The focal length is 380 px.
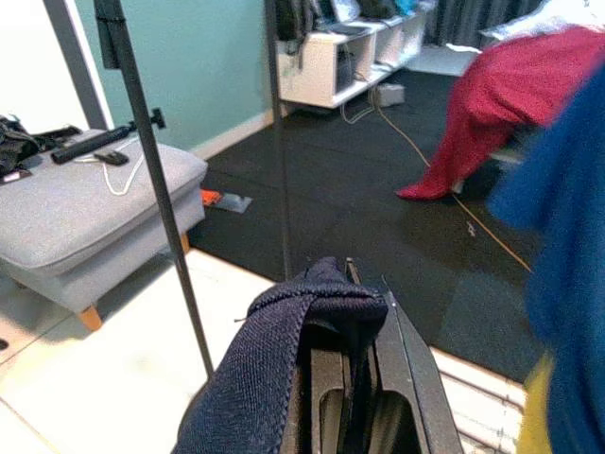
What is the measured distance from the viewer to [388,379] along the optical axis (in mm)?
66

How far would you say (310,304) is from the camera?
0.07 m

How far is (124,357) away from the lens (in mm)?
898

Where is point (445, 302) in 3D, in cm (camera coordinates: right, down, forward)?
(37.0, 20.9, 98.9)

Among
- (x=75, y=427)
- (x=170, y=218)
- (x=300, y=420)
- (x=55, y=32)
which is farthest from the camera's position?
(x=55, y=32)

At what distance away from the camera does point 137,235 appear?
0.92 metres

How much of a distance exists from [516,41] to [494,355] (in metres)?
1.12

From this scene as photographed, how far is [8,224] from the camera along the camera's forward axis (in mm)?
782

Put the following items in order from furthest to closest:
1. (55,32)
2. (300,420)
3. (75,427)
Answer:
(55,32) → (75,427) → (300,420)

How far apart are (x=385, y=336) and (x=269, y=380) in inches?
1.01

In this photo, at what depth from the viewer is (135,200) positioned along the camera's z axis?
0.88 metres

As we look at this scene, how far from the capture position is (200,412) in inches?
2.51

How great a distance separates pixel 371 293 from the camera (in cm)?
7.3

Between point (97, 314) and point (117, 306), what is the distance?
0.200 ft

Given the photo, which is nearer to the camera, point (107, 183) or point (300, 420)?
point (300, 420)

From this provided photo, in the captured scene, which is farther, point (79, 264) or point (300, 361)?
point (79, 264)

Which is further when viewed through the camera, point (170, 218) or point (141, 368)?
point (141, 368)

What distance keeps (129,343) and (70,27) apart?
90.6 cm

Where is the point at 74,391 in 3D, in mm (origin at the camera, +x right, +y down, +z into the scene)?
(-504, 373, 833)

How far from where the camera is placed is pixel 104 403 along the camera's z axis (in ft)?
2.66

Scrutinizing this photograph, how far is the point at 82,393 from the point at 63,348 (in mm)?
153

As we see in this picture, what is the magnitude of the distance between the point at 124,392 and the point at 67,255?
323mm

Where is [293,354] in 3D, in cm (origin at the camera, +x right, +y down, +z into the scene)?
(-0.2, 2.1, 6.1)
